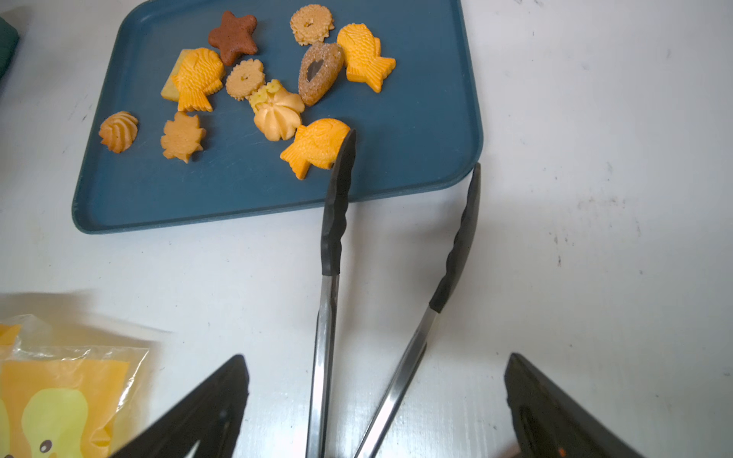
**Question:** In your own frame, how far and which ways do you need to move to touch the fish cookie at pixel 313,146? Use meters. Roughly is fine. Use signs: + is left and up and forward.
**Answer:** [+0.05, +0.05, +0.15]

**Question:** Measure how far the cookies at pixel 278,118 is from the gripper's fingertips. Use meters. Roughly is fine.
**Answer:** 0.21

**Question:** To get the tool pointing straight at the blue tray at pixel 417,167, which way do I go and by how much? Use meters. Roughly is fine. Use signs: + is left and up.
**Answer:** [-0.03, +0.04]

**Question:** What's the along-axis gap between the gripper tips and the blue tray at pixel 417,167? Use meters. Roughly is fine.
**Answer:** 0.14

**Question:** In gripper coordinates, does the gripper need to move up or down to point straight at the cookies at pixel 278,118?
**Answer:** up

